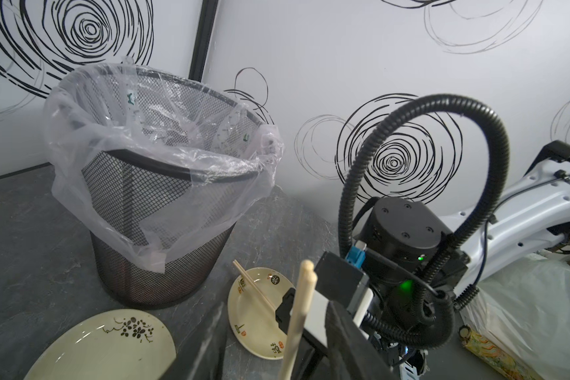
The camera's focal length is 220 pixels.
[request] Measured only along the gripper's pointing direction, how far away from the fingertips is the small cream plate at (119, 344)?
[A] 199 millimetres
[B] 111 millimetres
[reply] [B]
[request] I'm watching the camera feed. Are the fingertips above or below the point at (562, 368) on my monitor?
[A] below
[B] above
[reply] [B]
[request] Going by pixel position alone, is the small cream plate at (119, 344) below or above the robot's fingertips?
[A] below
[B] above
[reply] [A]
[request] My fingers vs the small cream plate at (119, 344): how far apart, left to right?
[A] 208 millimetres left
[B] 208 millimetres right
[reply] [A]
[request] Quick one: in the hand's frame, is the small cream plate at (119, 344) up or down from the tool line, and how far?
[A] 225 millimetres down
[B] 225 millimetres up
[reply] [A]
